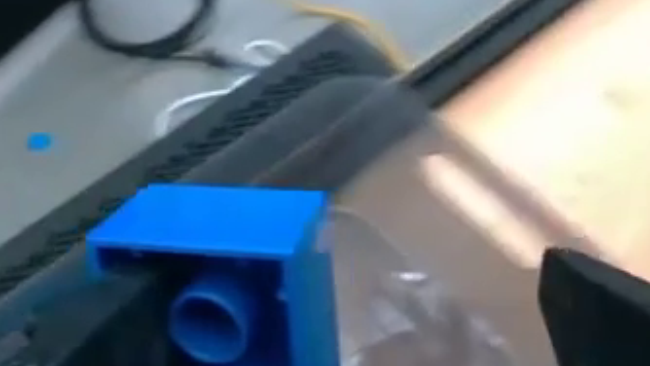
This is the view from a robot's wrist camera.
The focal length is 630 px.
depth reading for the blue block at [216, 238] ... 95 mm.
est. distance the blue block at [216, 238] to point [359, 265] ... 193 mm.
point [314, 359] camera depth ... 100 mm.
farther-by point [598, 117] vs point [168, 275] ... 242 mm.
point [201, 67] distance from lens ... 1414 mm.
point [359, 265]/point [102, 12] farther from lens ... Point [102, 12].
